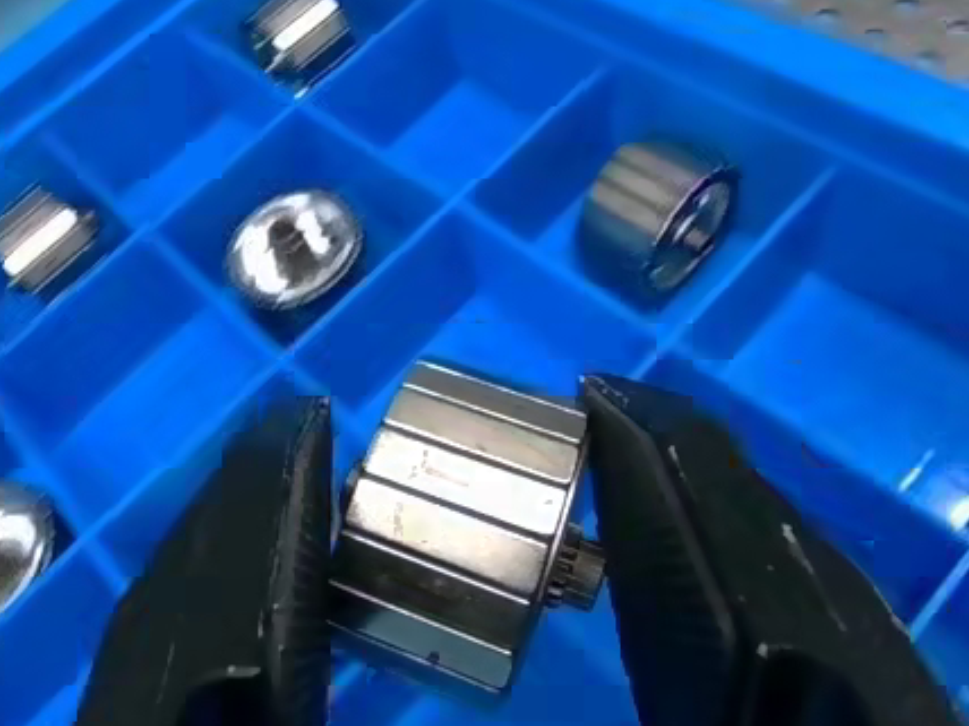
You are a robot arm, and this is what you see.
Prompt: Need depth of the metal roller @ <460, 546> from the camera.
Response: 8.8 cm

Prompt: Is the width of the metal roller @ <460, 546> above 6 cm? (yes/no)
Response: No

